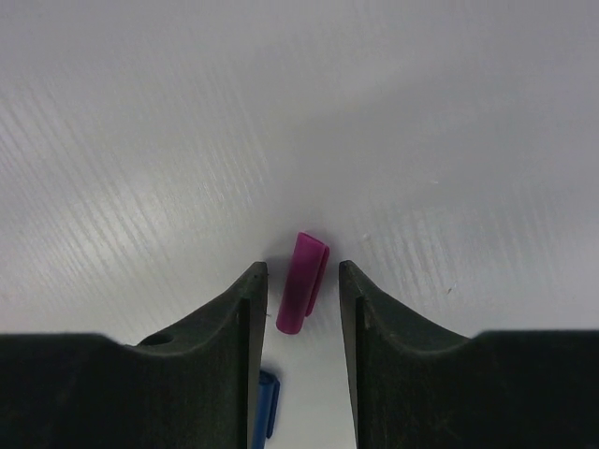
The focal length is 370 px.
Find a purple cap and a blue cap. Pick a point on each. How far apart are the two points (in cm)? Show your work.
Purple cap: at (301, 282), depth ≈ 14.6 cm
Blue cap: at (267, 403), depth ≈ 15.8 cm
Gap across the image ≈ 5.6 cm
Depth gap = 15.8 − 14.6 = 1.2 cm
Distance = √(gap across the image² + depth gap²) = √(5.6² + 1.2²) = 5.7 cm
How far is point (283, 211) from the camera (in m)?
0.146
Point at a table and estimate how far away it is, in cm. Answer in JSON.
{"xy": [393, 112], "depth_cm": 14.0}
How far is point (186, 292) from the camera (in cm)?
15.2
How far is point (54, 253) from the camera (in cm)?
14.5
